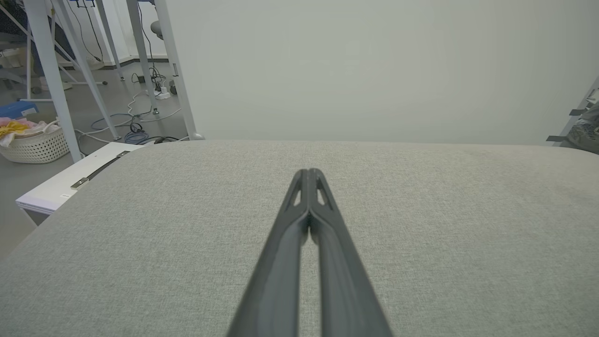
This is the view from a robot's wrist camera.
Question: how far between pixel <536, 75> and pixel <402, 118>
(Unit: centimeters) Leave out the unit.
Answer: 36.6

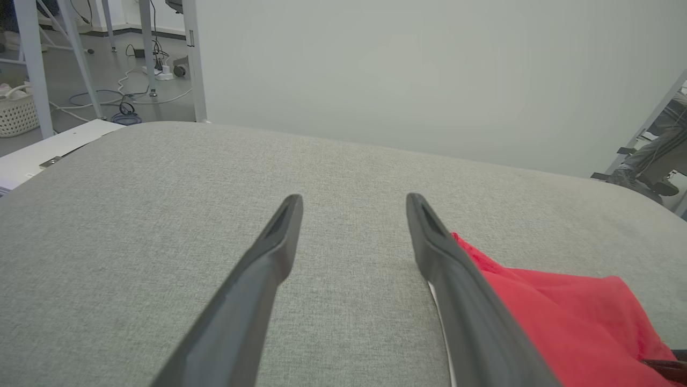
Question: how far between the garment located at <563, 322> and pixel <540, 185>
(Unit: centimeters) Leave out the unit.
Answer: 29.5

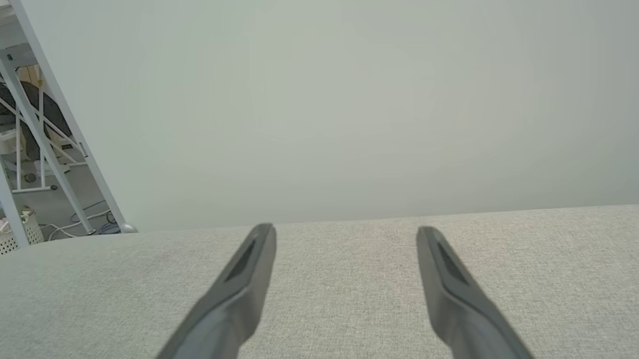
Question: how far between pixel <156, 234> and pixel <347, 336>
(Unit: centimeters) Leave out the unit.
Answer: 38.7

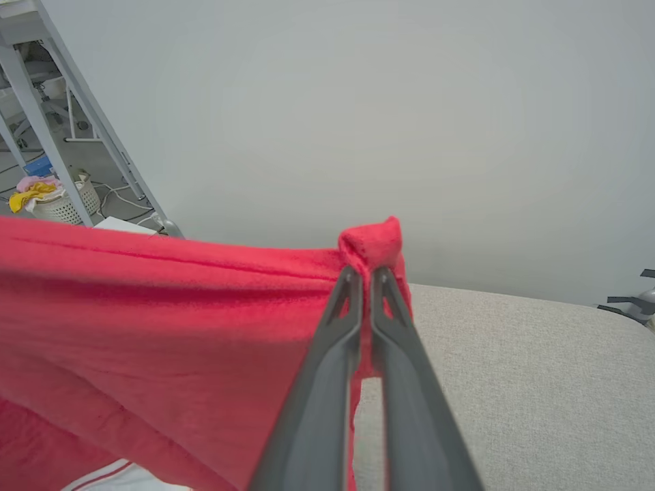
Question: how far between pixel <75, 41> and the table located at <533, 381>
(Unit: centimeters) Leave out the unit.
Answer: 97.9

